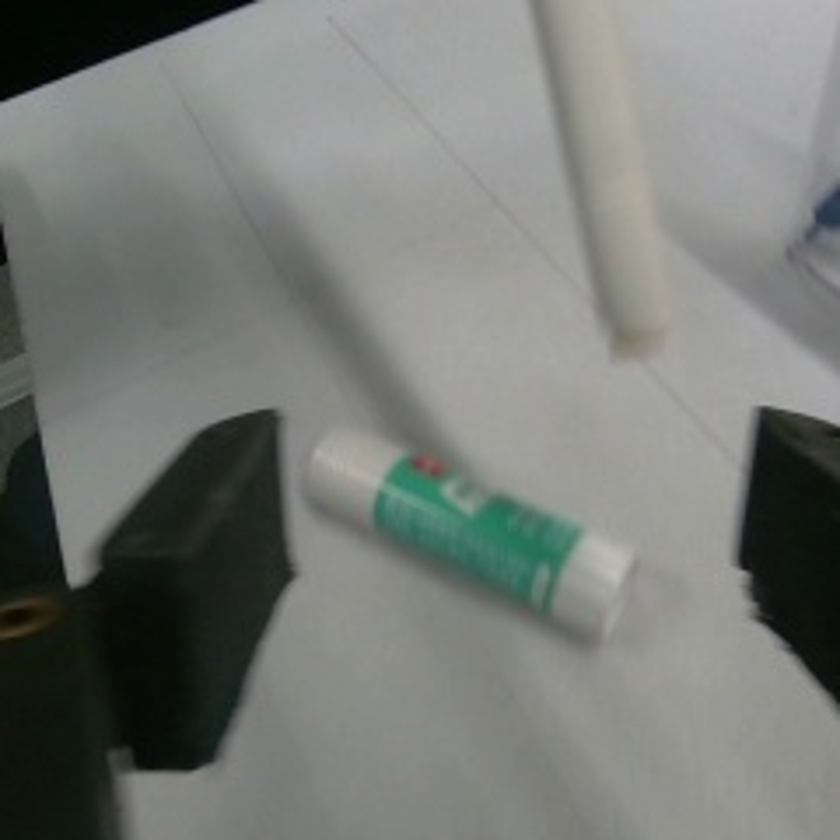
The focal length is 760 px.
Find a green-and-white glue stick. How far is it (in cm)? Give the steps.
Position in the image: (470, 533)
Opposite edges: (313, 451), (622, 601)
Size in pixels = sqrt((622 - 313)^2 + (601 - 451)^2) = 343 px
True size ≈ 9.8 cm
Distance = focal length * true size / size in pixels = 760 * 9.8 / 343 = 21.7 cm
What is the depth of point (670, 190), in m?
0.30
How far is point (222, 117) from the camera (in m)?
0.38
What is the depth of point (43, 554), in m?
0.33
